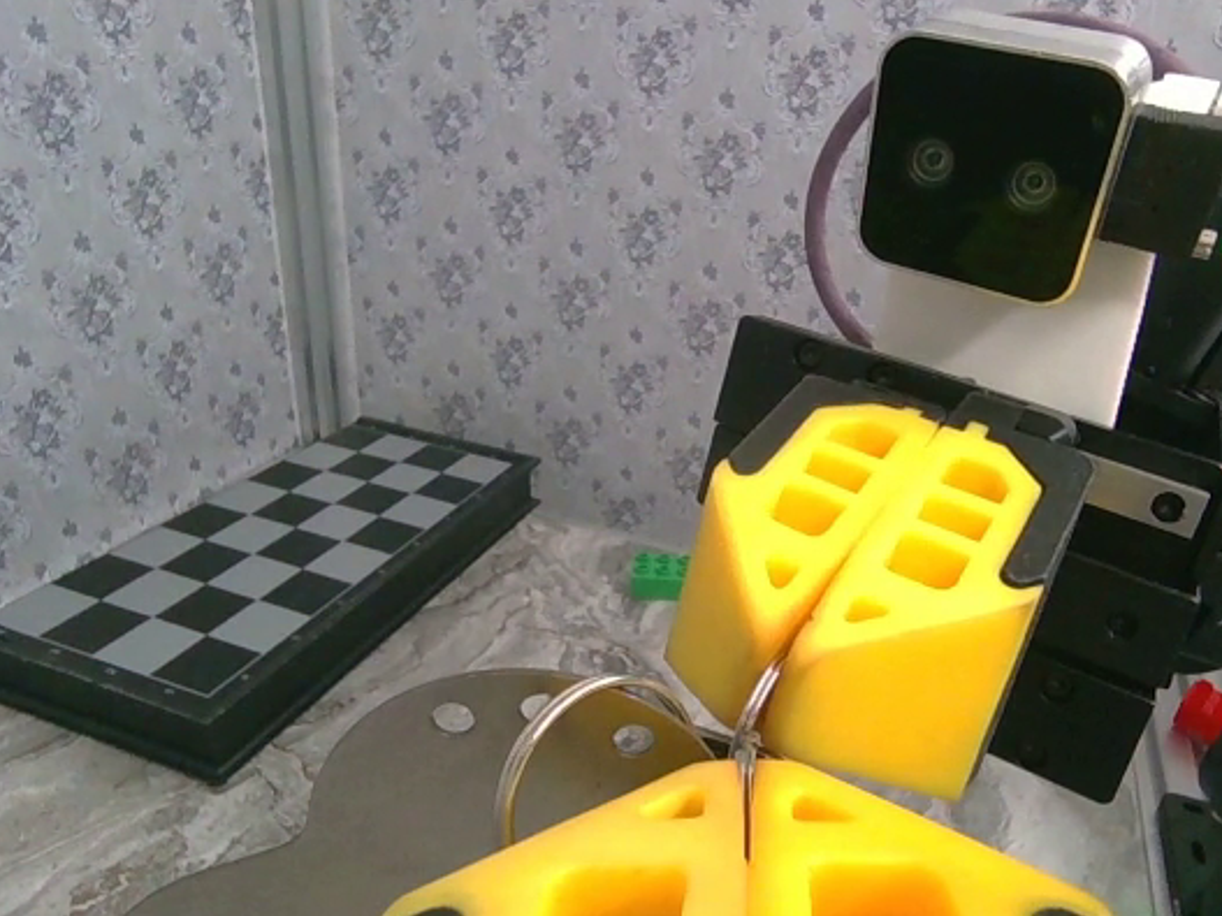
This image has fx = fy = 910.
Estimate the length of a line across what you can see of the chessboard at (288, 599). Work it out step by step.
Actual size ≈ 36.0 cm
Edge pixels: (57, 722), (532, 470)
Apparent size = √((532 − 57)² + (722 − 470)²) = 538 px
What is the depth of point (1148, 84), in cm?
15.1
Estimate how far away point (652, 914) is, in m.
0.072
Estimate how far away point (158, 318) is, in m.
0.686
